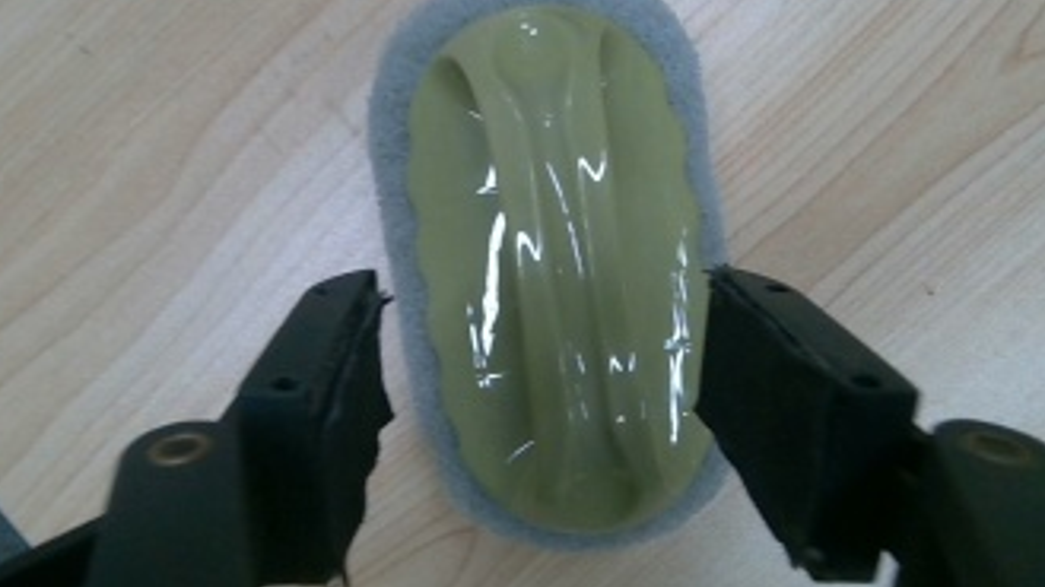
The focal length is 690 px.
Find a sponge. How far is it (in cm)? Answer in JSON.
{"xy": [544, 185], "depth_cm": 13.7}
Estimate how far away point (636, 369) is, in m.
0.140
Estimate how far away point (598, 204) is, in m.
0.137
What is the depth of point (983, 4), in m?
0.169
